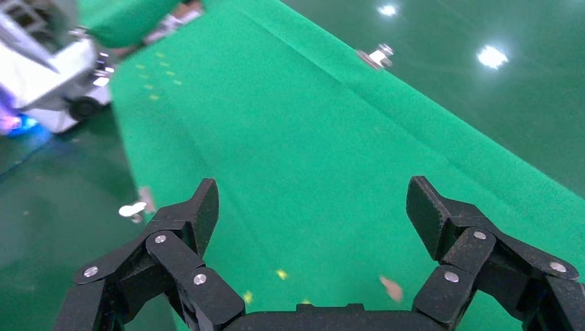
Which is further off, the surface at [555, 187] or the surface at [123, 158]?

The surface at [123, 158].

Which is further off, the surface at [299, 239] or the surface at [158, 100]?

The surface at [158, 100].

Which is further off, the surface at [481, 89] or the surface at [414, 12]?

The surface at [414, 12].

